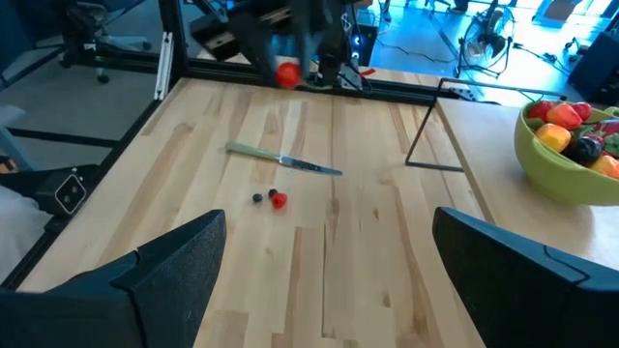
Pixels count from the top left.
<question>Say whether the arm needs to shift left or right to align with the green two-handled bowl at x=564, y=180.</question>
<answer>Right</answer>
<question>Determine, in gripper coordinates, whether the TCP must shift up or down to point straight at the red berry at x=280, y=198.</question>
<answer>Down</answer>
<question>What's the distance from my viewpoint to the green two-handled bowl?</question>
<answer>About 30.3cm</answer>
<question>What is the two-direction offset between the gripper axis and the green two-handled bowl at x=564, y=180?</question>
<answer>23.9cm to the right and 5.8cm down</answer>
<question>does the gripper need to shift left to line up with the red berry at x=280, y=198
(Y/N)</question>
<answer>Y</answer>
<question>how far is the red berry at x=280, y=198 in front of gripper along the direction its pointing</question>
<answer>About 35.4cm</answer>
